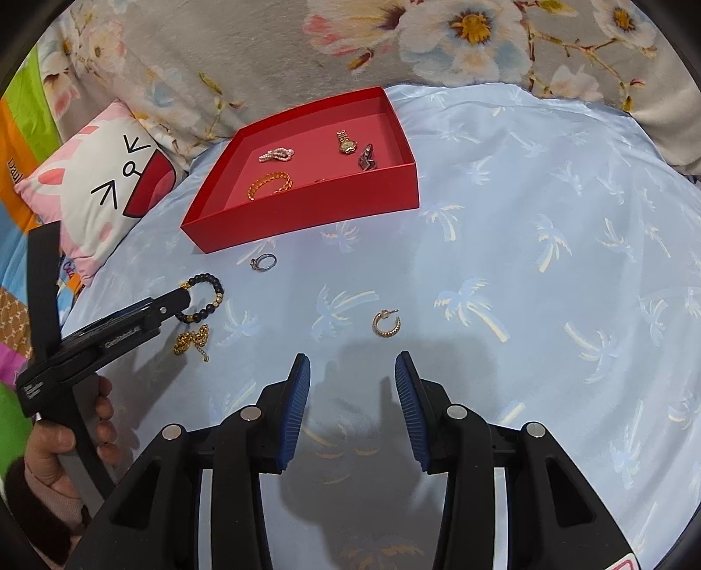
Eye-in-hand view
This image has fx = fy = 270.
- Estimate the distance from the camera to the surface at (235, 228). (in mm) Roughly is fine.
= 249
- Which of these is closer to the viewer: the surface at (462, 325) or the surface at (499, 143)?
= surface at (462, 325)
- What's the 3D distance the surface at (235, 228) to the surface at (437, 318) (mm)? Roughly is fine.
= 207
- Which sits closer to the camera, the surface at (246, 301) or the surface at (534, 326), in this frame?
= surface at (534, 326)
